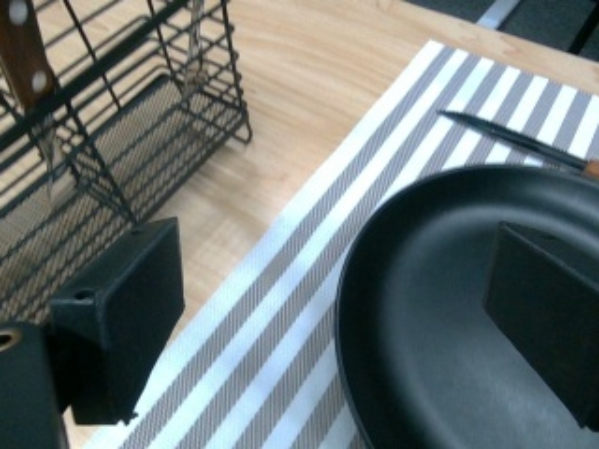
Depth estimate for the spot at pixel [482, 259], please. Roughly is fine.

9 inches.

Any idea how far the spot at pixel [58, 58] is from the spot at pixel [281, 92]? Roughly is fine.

8 inches.

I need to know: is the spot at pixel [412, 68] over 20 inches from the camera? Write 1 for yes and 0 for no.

0

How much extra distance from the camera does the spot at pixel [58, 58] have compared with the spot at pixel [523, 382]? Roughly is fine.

6 inches.

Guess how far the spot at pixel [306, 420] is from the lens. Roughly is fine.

8 inches.

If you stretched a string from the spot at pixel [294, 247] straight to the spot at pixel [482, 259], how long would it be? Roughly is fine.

4 inches.

